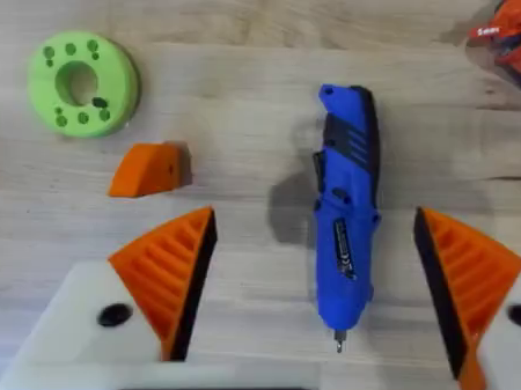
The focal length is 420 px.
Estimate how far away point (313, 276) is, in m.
0.387
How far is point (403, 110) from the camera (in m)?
0.367
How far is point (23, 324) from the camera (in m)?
0.403
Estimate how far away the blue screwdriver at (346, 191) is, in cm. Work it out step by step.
Real size: about 20.0 cm
Endpoints: (346, 87), (346, 331)
Size in the image = 331 - 87 = 244 px
Distance from the camera = focal length * real size / size in the image = 420 * 20.0 / 244 = 34.4 cm
